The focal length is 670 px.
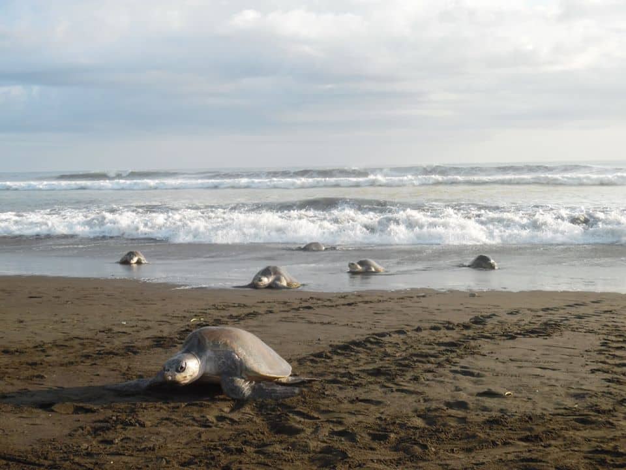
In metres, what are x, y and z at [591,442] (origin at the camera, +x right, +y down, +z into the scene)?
(1.69, 1.26, 4.05)

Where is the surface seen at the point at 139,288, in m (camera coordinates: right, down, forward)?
(-2.81, 0.87, 10.85)

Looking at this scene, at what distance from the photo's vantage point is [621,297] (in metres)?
9.49

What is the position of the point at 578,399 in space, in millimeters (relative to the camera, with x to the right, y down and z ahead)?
(1953, 1213, 4930)

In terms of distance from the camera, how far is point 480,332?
285 inches

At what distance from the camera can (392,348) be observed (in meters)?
6.51

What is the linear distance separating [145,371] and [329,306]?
3778 mm

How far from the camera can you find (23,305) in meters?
9.20

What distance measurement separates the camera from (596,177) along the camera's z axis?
35.3 meters

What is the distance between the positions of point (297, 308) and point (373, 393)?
387 centimetres

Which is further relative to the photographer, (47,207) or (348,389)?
(47,207)

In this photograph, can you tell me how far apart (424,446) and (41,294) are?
7980 mm

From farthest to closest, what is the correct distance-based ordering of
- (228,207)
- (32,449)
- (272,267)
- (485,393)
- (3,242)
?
(228,207) > (3,242) > (272,267) > (485,393) > (32,449)

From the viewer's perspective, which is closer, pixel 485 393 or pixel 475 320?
pixel 485 393

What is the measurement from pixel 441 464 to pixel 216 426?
1.51 meters

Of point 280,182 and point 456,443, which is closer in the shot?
point 456,443

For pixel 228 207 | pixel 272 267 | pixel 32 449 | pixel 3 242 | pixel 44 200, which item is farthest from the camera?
pixel 44 200

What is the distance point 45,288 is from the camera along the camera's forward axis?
36.0 feet

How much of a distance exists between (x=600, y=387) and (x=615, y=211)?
634 inches

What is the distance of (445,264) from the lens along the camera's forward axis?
13617 millimetres

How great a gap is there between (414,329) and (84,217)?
17.6 metres

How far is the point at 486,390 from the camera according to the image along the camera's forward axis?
517 centimetres

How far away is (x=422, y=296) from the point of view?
9.76 metres
